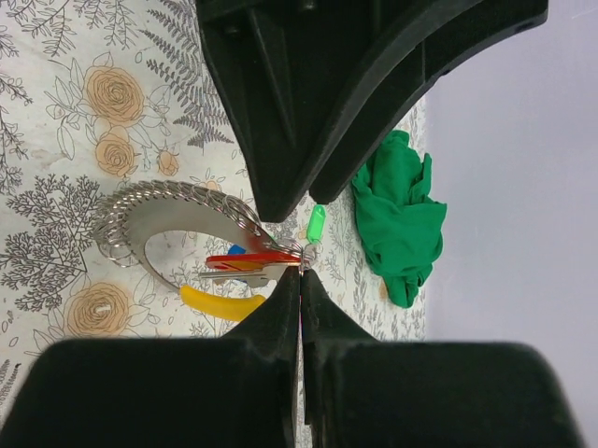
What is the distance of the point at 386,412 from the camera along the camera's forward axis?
0.030 meters

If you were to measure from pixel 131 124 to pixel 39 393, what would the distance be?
25.8cm

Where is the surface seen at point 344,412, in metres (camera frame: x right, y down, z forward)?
(0.004, 0.016, 0.031)

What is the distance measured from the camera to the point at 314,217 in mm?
414

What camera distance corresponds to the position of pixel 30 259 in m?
0.207

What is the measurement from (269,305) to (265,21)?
87 mm

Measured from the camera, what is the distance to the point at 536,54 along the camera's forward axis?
0.608m

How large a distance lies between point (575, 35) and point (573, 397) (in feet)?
1.886

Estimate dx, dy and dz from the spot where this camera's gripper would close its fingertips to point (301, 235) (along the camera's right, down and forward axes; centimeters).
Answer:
(0.0, -1.0, 25.3)

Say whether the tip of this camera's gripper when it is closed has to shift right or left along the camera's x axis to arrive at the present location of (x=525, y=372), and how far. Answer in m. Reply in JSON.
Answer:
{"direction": "right", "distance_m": 0.020}

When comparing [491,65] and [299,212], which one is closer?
[299,212]

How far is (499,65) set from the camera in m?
0.643

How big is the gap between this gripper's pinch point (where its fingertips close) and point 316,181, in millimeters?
54

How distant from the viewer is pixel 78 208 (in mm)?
227

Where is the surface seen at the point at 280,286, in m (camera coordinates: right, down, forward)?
(-0.007, 0.019, 0.118)

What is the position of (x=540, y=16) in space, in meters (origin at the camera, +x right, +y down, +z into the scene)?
(0.082, -0.073, 0.124)

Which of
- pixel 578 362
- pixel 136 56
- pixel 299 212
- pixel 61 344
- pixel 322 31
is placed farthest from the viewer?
pixel 578 362

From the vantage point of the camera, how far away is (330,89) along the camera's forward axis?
0.117 meters

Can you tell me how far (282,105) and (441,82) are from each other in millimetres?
688

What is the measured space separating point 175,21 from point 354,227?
0.312 metres

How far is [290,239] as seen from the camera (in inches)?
15.03

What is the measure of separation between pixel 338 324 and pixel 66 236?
0.205m

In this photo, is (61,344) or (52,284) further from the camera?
(52,284)

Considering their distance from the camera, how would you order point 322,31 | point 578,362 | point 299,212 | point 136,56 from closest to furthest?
point 322,31
point 136,56
point 299,212
point 578,362

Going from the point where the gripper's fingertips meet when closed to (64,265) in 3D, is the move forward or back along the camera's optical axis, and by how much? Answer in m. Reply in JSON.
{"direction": "forward", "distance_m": 0.072}

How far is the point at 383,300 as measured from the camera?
55.6cm

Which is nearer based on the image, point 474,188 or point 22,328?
point 22,328
